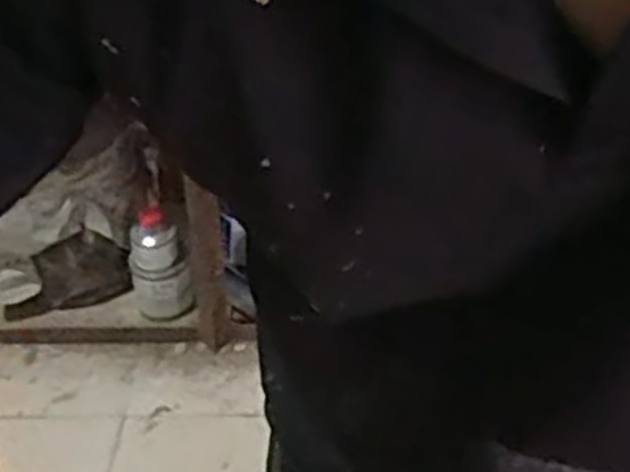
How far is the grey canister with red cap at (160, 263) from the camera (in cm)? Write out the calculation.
Opposite edges: (147, 207), (169, 320)
Real span ≈ 20.9 cm
Apparent span = √((169 - 147)² + (320 - 207)²) = 115 px
Focal length ≈ 930 px
Distance from the camera = focal length · real span / apparent span = 930 · 20.9 / 115 = 169.0 cm
